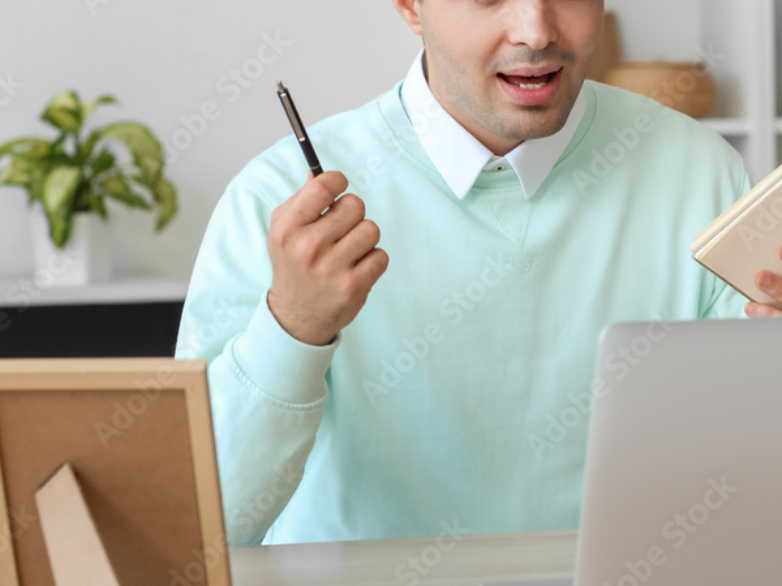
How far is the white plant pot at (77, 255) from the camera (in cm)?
257.0
